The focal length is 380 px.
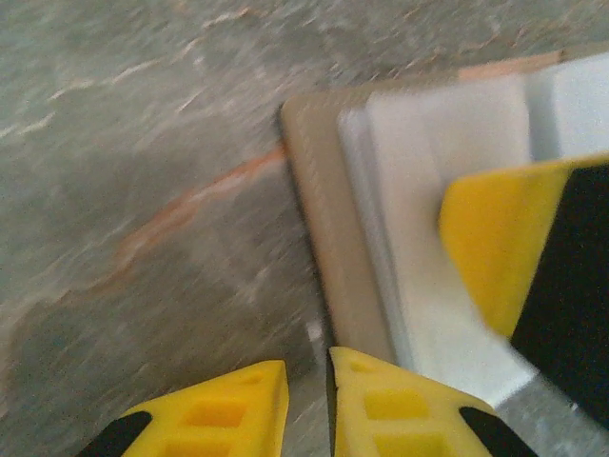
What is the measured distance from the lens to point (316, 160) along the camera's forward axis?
0.095 metres

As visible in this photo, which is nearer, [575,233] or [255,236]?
[575,233]

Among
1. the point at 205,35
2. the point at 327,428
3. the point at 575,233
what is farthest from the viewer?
the point at 327,428

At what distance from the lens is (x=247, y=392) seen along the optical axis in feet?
0.232

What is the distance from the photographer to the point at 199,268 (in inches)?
3.35

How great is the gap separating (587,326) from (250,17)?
9.2 centimetres

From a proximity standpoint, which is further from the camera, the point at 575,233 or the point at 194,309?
the point at 194,309

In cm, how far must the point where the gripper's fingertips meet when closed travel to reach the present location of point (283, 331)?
1.0

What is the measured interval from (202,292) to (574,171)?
0.249 feet

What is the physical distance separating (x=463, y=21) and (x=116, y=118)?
10.3 cm

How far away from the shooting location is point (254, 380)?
0.251 ft

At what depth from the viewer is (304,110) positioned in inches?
3.66

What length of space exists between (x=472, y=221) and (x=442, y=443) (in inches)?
1.89

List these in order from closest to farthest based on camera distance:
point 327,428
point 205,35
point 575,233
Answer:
point 575,233
point 205,35
point 327,428

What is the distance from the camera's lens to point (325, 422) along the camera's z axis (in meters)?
0.102

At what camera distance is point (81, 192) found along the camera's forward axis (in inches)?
2.94

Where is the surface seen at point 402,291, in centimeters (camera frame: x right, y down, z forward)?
(2.8, 1.7, 10.3)

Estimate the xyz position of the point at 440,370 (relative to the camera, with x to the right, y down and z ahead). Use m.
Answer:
(0.041, 0.041, 0.109)

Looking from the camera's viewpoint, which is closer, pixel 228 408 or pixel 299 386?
pixel 228 408

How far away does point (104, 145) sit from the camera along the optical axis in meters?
0.076

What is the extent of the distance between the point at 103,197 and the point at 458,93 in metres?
0.095

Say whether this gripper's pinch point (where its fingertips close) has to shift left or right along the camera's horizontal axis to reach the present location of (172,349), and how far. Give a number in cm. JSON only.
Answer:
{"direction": "left", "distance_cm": 3.0}

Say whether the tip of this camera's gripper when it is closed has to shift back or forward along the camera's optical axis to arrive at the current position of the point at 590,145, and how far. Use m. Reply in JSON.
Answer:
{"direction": "forward", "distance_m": 0.030}

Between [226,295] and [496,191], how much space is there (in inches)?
2.50

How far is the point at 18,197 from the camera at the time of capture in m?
0.070

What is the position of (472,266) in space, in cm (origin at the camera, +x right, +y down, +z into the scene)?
(3.9, 0.8, 8.5)

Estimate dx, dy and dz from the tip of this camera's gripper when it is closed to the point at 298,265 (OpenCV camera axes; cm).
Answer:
(-0.2, -2.6, 0.2)
